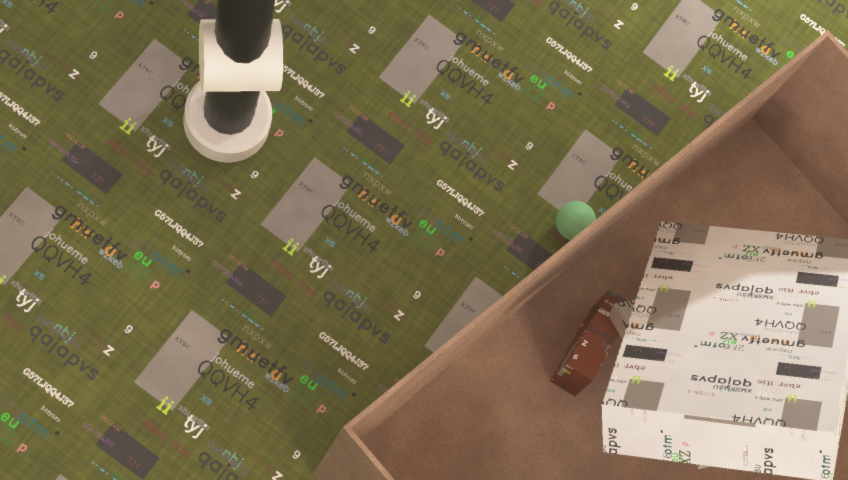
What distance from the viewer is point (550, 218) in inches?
76.93

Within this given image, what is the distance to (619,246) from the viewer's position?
195.4 centimetres

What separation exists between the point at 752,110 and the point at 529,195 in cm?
23.7

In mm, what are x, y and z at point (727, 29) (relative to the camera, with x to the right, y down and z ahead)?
(320, -222, 2050)

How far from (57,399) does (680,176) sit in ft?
2.178

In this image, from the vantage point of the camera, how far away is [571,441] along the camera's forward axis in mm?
1886

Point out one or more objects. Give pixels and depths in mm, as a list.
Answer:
- ball (574, 219): 1916 mm

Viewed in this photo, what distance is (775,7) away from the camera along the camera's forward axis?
2.068 metres

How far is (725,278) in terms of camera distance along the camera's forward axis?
1.810 meters

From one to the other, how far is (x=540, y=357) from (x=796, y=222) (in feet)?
1.025

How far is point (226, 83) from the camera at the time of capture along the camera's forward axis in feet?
5.707

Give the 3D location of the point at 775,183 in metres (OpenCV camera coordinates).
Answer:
(0.363, -0.058, 2.004)

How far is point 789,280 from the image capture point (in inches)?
70.84

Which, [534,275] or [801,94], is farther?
[801,94]

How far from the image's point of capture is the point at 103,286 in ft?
6.090

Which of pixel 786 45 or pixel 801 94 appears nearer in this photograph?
pixel 801 94

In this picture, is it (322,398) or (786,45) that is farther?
(786,45)

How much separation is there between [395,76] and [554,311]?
0.289 metres
